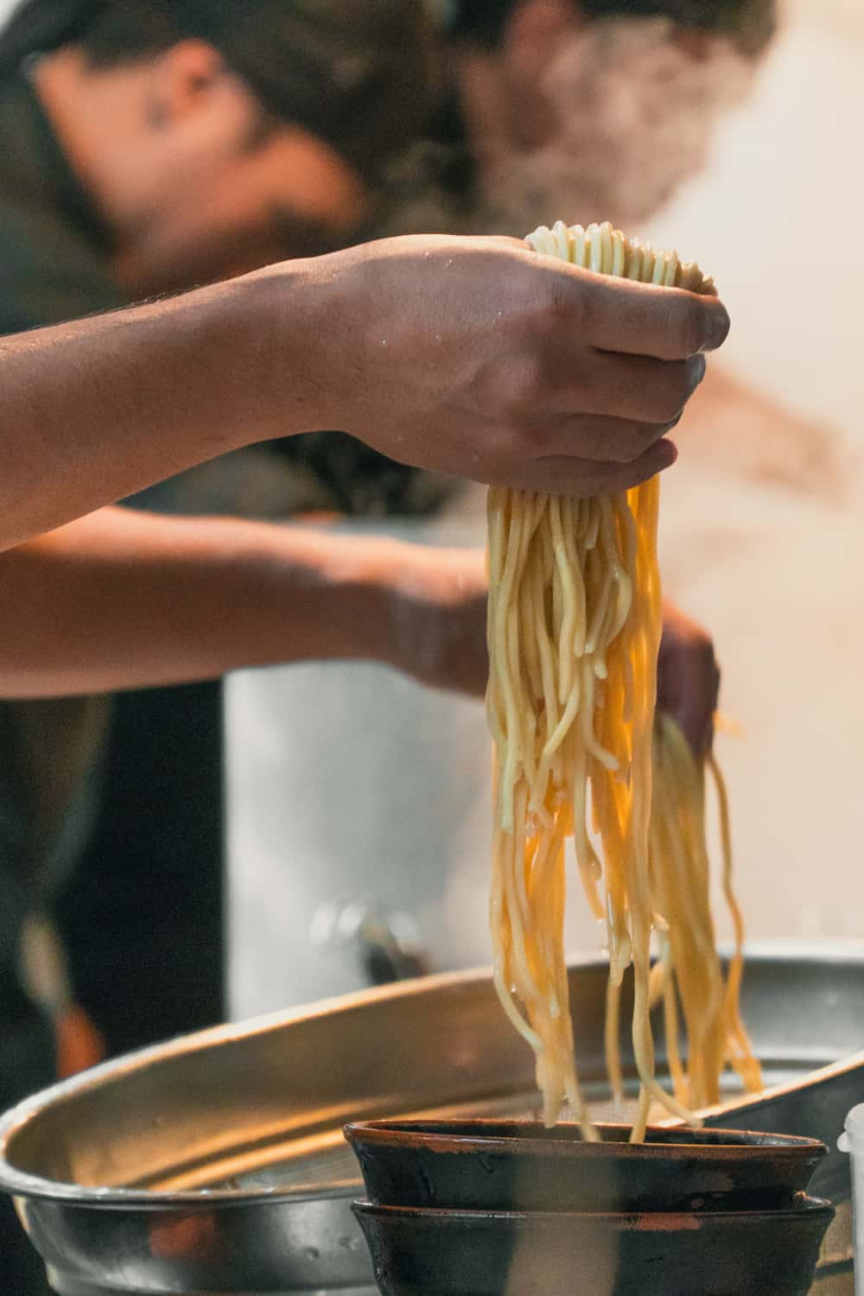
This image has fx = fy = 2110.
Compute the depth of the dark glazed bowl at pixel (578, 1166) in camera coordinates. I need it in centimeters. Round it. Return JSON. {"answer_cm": 68}
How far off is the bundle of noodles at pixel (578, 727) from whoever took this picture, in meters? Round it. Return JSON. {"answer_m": 0.81}
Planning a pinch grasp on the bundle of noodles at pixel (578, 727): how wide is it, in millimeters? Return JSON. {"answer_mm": 60}
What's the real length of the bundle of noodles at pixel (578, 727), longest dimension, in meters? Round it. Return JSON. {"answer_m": 0.35}
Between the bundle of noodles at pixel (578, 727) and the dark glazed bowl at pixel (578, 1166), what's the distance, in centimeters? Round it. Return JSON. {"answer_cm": 19}
